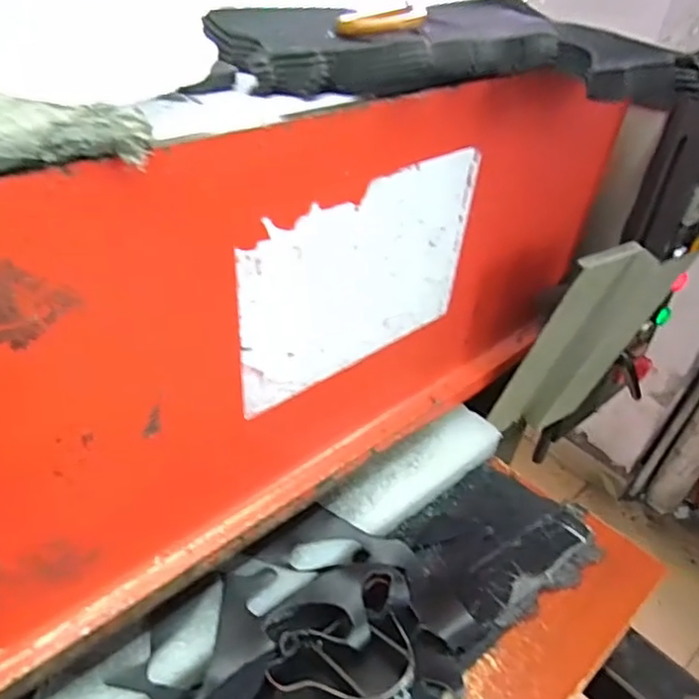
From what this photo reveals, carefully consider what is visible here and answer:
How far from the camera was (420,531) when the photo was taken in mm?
620

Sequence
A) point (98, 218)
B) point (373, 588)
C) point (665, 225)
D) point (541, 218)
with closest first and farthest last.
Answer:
point (98, 218)
point (373, 588)
point (541, 218)
point (665, 225)

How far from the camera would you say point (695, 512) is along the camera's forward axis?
78.74 inches

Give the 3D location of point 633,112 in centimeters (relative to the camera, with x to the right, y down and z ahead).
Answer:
(33.5, -27.9, 73.4)

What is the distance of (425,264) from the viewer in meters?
0.542

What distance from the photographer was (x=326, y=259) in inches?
17.72

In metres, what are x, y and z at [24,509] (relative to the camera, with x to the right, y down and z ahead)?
(-0.199, 0.098, 0.367)

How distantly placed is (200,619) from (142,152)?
38.4 centimetres

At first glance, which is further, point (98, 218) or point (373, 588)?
point (373, 588)

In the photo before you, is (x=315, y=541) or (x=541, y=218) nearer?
(x=315, y=541)

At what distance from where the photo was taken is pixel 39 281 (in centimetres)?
30.4

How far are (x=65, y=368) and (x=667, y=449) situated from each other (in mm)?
1924

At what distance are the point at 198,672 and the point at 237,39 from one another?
0.477 metres

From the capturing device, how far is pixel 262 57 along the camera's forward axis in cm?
39.1

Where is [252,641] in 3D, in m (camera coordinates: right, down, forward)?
(-0.080, 0.240, 0.491)

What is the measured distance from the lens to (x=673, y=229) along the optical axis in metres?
0.788

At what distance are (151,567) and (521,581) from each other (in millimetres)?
337

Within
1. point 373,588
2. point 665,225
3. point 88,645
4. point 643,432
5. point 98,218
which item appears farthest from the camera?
point 643,432

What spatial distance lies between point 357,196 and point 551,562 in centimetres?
40.6

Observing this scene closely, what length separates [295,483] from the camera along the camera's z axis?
0.552 meters

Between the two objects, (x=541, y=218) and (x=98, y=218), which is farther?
(x=541, y=218)

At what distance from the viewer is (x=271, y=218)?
392 millimetres

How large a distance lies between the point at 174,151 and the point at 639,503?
81.29 inches
